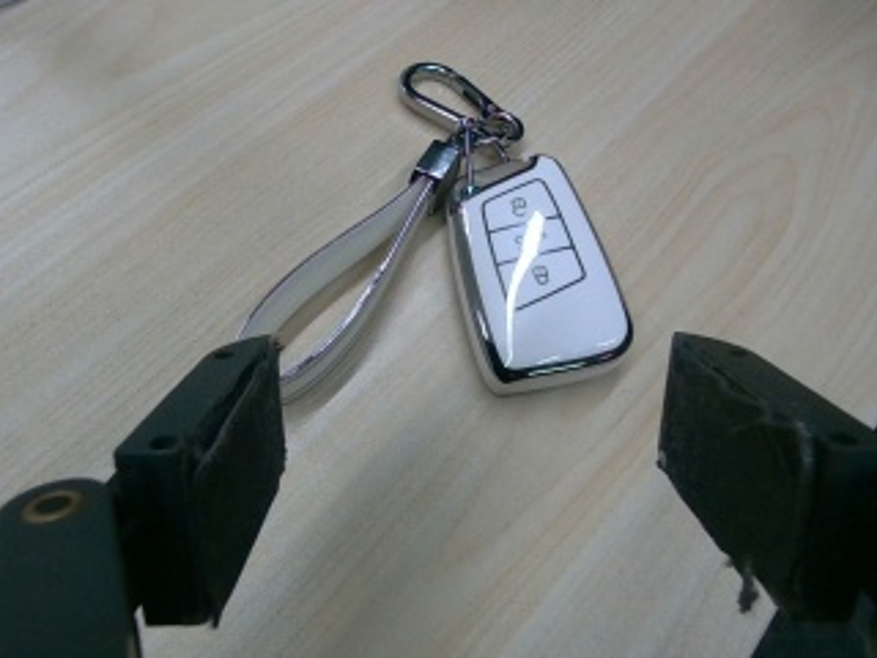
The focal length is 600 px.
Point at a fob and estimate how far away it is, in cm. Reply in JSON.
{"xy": [549, 327], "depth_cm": 15.2}
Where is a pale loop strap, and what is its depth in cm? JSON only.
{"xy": [393, 220], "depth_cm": 16.8}
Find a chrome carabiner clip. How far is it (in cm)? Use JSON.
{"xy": [497, 127], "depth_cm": 19.1}
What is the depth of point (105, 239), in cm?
16.7
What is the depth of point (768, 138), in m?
0.204
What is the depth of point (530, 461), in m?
0.150
